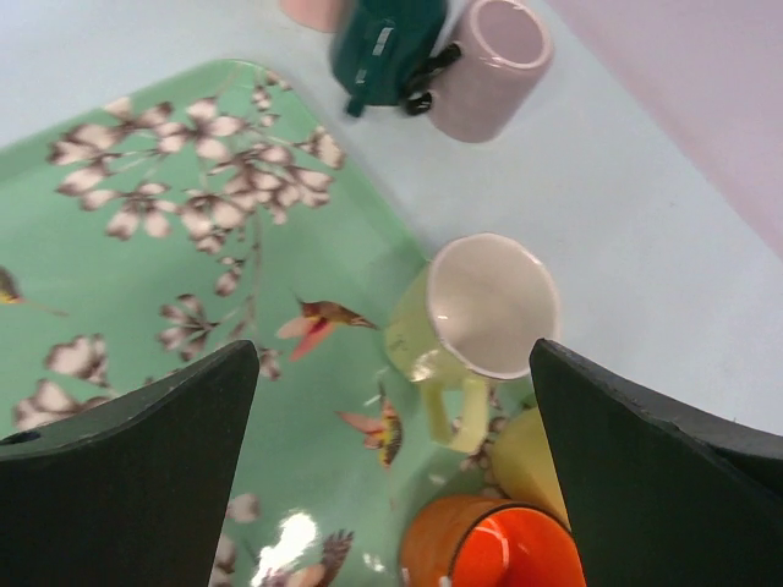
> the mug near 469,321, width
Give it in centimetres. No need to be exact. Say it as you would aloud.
eight centimetres
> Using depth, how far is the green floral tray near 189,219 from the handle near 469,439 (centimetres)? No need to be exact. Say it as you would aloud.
twenty-four centimetres
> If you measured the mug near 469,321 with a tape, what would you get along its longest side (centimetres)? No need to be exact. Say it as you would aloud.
twelve centimetres
